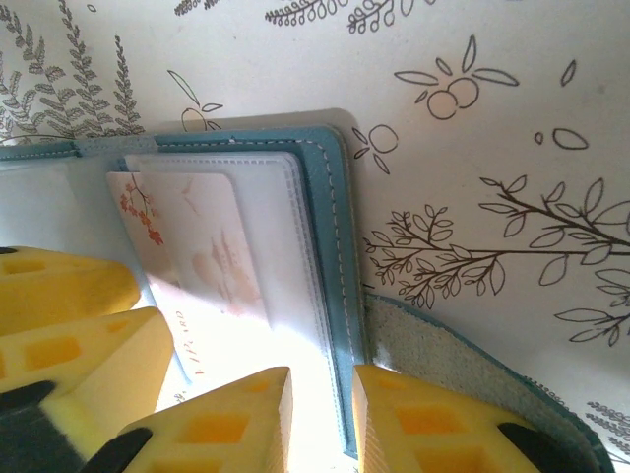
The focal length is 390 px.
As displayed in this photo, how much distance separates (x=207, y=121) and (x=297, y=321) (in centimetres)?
5.6

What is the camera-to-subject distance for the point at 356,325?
94 mm

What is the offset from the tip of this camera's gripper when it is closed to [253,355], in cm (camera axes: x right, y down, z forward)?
(-2.1, 0.1, 2.5)

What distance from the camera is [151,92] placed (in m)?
0.103

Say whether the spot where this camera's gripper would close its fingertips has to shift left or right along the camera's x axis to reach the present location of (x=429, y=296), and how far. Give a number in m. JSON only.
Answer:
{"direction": "right", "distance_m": 0.024}

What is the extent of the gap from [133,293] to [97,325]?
0.125ft

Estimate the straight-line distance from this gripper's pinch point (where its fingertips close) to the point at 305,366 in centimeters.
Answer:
1.6

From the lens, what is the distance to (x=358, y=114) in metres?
0.075

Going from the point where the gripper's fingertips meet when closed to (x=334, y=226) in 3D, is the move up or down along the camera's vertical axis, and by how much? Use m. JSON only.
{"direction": "up", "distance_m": 0.038}

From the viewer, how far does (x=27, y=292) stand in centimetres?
10.7

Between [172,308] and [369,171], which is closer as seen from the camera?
[369,171]

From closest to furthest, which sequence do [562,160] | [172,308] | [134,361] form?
1. [562,160]
2. [134,361]
3. [172,308]

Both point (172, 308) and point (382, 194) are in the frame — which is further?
point (172, 308)

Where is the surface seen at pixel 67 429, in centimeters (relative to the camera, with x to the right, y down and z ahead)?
(-4.8, 3.7, 7.3)

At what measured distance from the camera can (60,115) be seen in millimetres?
131

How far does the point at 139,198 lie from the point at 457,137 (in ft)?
0.297

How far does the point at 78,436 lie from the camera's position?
74mm

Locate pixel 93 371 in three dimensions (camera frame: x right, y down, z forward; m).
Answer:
(-0.046, 0.028, 0.077)

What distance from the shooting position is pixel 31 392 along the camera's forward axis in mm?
70

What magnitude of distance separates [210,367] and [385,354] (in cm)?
7.1

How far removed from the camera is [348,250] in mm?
87

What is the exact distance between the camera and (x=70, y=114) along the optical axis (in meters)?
0.128

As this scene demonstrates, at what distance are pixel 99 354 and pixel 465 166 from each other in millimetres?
84

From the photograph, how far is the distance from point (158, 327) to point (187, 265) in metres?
0.020

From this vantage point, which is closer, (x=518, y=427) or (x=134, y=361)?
(x=518, y=427)

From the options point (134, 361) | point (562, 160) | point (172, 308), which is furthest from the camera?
point (172, 308)

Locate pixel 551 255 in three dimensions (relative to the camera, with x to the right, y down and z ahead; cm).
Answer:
(4.2, 0.3, 6.8)
